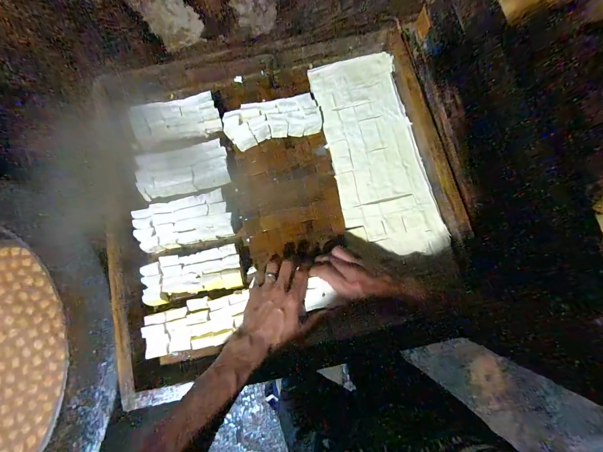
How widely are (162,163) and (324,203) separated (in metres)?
0.315

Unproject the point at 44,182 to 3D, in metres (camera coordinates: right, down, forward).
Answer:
(-0.684, -0.114, 0.744)

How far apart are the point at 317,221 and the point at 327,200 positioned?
0.047 m

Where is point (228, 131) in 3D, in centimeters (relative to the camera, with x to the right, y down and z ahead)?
(-14.4, -18.5, 56.4)

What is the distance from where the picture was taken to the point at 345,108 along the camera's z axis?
1.928 ft

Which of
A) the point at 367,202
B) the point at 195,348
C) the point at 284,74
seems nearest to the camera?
the point at 195,348

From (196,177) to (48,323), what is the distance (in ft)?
2.931

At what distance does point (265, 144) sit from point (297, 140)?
65 mm

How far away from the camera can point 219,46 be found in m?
0.887

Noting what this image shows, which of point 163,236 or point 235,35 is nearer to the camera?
point 163,236

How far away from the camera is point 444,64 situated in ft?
1.877

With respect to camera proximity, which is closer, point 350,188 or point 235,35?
point 350,188

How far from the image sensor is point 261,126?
55.6 cm

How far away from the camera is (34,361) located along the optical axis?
35.66 inches

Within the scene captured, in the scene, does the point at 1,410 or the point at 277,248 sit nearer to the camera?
the point at 277,248

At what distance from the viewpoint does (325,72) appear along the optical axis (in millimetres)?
604

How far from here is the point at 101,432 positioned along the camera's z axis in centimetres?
66.4

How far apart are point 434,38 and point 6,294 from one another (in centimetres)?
149.8

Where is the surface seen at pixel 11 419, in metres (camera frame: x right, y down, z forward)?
(-0.931, 0.621, 0.876)

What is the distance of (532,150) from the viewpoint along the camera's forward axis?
464 millimetres

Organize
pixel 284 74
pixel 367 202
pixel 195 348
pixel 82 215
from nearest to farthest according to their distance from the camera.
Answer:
pixel 195 348 → pixel 367 202 → pixel 284 74 → pixel 82 215

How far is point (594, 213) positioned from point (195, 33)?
3.309 ft

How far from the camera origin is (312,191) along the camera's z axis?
1.866ft
